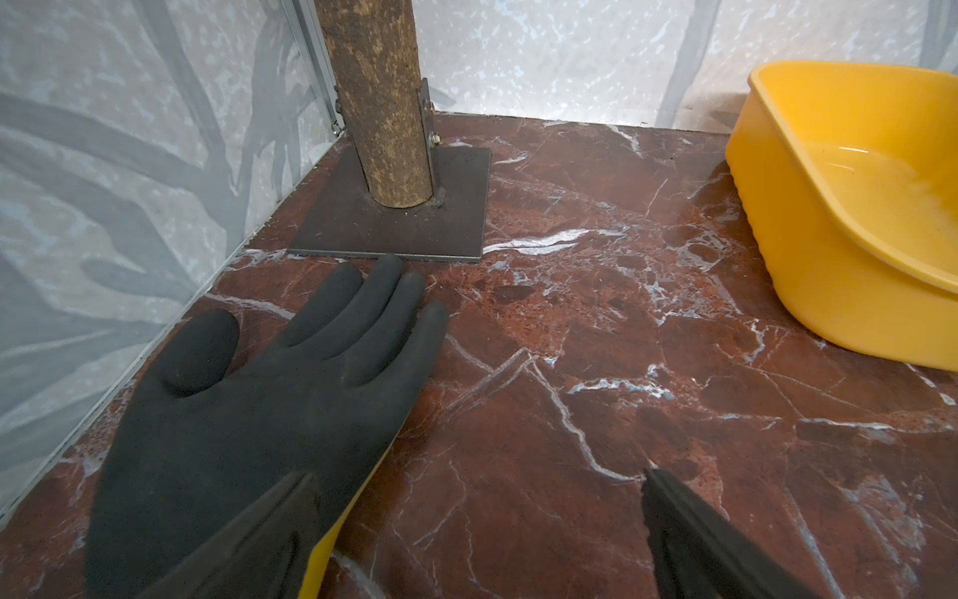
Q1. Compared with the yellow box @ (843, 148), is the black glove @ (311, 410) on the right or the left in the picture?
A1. Left

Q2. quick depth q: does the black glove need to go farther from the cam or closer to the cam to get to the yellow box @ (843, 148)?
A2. Farther

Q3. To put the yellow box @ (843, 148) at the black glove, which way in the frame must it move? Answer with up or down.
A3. Down

